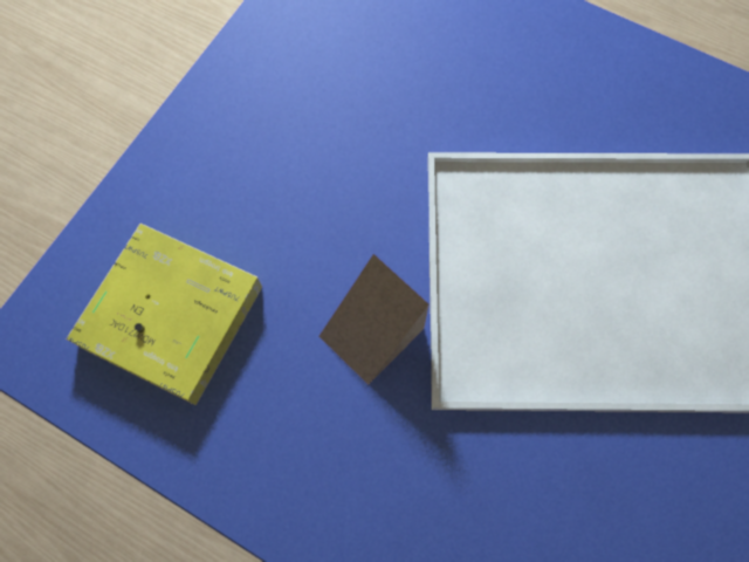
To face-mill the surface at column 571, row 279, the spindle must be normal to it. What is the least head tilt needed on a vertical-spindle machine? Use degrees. 0 degrees
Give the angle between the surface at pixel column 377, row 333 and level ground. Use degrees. 45 degrees
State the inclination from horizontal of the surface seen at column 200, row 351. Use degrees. 0 degrees
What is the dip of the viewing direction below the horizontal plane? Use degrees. 71 degrees
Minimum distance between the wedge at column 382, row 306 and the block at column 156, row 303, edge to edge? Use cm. 6.2 cm
